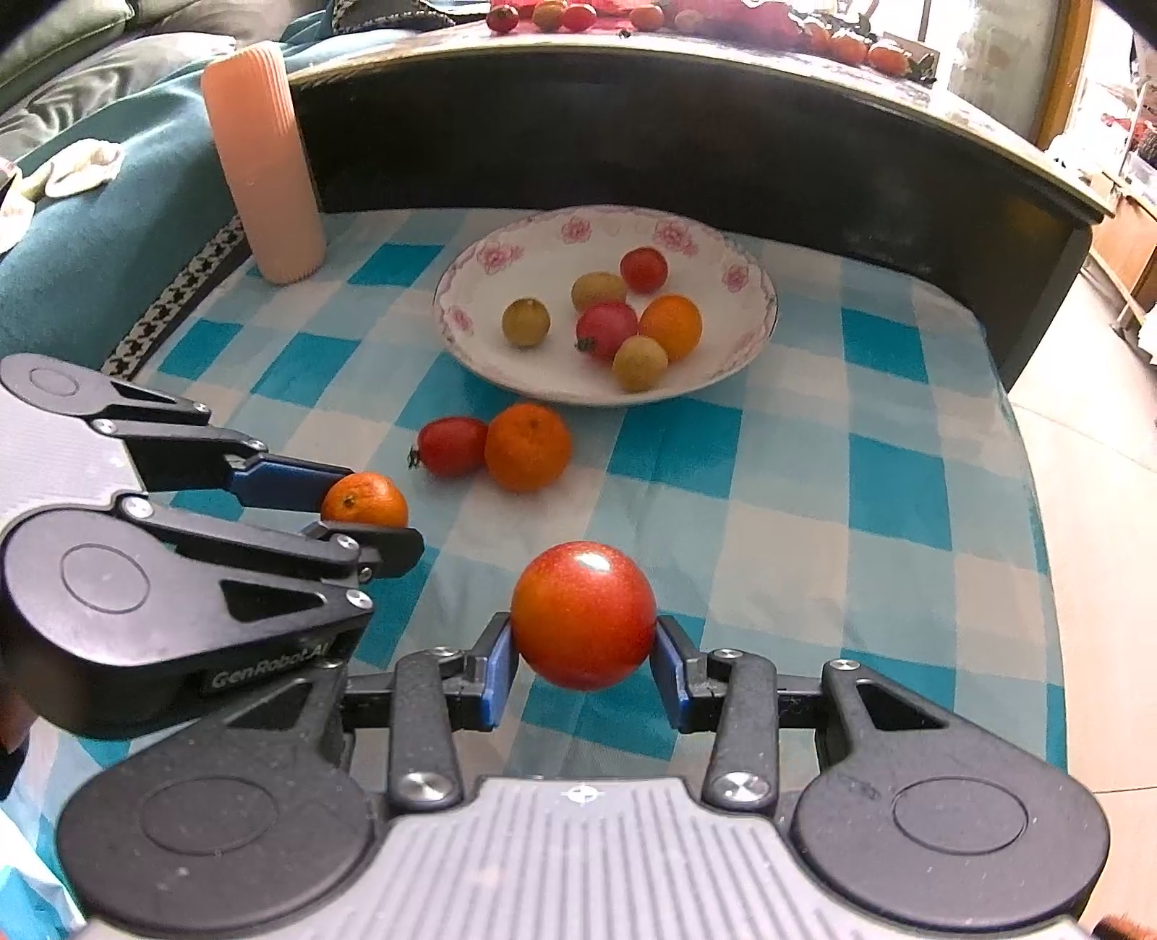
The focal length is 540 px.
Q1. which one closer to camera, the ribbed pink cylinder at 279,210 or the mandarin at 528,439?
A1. the mandarin

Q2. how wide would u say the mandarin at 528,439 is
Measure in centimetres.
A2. 3.6 centimetres

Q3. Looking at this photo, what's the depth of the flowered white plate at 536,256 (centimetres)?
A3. 31.4 centimetres

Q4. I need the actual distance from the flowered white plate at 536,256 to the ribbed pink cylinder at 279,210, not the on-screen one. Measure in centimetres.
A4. 18.9 centimetres

